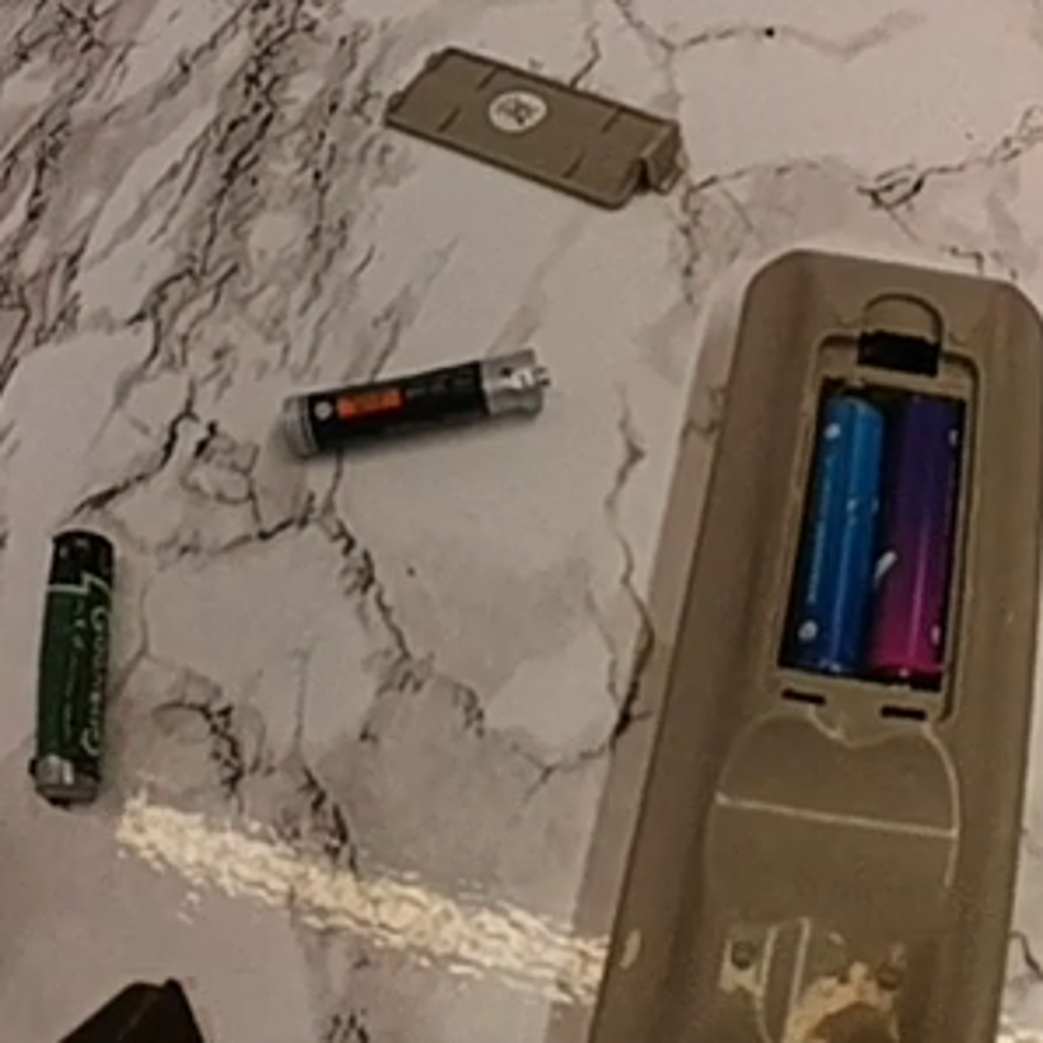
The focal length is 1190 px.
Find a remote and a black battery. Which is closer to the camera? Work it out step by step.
Remote: pixel (806, 946), depth ≈ 12.8 cm
Black battery: pixel (411, 407), depth ≈ 18.4 cm
Comparison: 12.8 < 18.4
Answer: remote
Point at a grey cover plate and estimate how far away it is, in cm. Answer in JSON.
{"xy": [533, 124], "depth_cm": 22.4}
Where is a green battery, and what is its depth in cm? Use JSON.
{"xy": [78, 666], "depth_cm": 16.4}
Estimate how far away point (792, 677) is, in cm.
14.6
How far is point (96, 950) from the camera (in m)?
0.15
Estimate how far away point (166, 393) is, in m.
0.20
